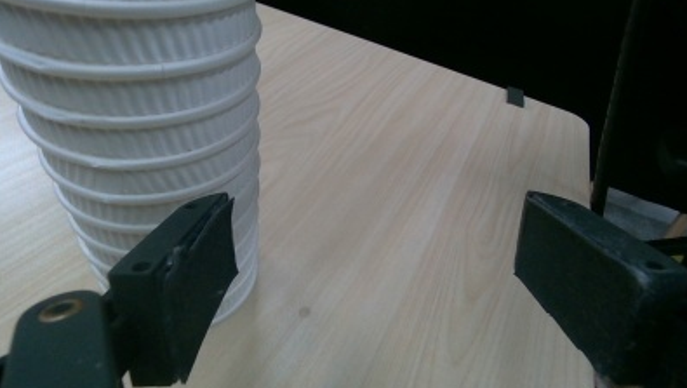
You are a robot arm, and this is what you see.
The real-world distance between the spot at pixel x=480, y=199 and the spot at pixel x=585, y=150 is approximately 17.7 centimetres.
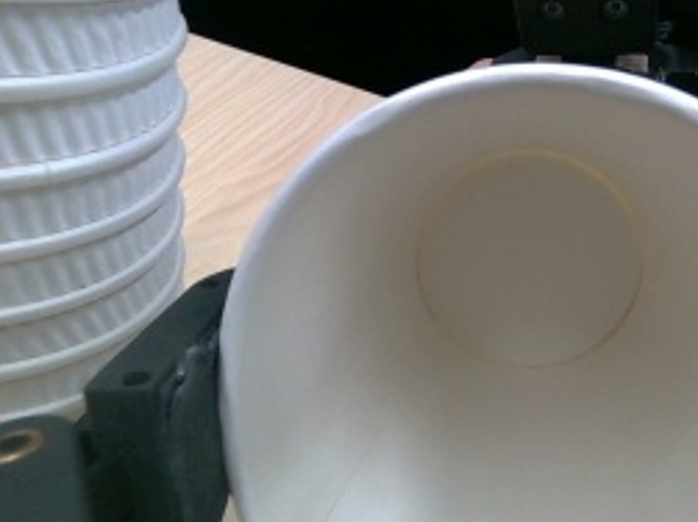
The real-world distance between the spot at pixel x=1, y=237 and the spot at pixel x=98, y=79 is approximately 3.3 centimetres.
